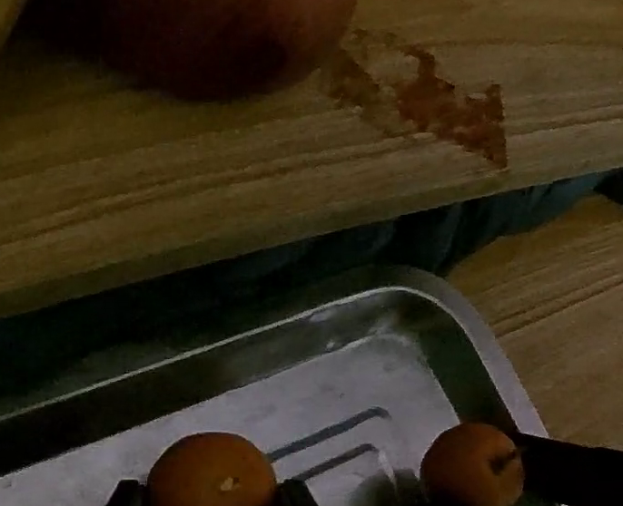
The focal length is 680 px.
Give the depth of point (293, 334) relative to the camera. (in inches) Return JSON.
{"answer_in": 7.8}
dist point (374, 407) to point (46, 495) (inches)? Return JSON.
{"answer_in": 4.0}
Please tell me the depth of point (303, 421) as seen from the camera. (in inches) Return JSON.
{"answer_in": 7.7}
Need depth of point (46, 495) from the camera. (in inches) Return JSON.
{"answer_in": 6.1}
